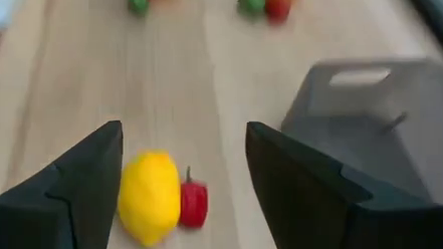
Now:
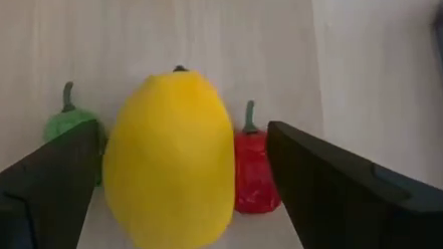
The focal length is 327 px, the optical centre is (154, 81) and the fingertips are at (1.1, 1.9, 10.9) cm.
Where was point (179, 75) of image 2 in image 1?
[157, 151]
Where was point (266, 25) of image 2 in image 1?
[195, 129]
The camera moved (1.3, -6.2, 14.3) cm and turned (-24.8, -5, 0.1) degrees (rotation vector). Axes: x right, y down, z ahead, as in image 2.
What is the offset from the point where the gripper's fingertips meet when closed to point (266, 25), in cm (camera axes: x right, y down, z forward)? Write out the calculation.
Same point in image 1: (195, 129)
Lens distortion: small
Without the rotation = (195, 129) rotated by (24.8, 5, -0.1) degrees = (227, -16)
Parallax in y = -16 − 25 = -41 px
Pixels from centre = -16 − 81 = -97 px
Depth = (focal length × move down − pixels from centre × move ahead) ÷ parallax = (327 × (-6.2) − (-97) × 14.3) ÷ (-41) = (-2027.4 − (-1387.1)) ÷ (-41) = -640.3 ÷ (-41) = 15.6 cm
Right of the camera = (x − centre x) × depth ÷ focal length = (266 − 154) × 15.6 ÷ 327 = 5.3 cm
Down from the camera = (y − centre y) × depth ÷ focal length = (25 − 81) × 15.6 ÷ 327 = -2.7 cm
Offset = (right, down, depth) − fingertips = (5.3, -2.7, 15.6) − (1.1, 1.9, 10.9) = (4.2, -4.6, 4.7) cm
Would closing now pinch that exact spot? no
